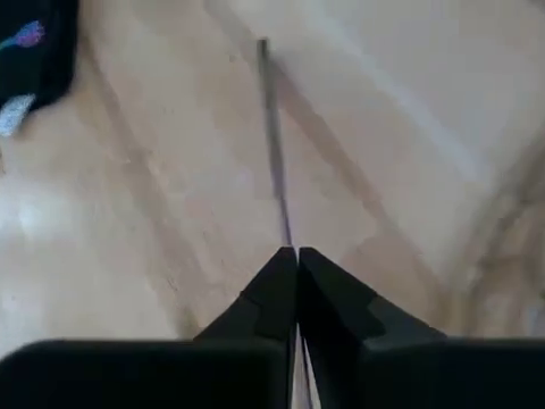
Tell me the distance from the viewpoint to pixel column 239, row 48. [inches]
8.7 in.
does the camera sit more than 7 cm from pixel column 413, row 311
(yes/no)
Yes.
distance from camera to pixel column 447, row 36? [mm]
170 mm.
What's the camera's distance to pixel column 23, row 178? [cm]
29.2 cm.
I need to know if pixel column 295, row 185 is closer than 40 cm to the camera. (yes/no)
Yes.
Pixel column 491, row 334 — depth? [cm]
14.4 cm.
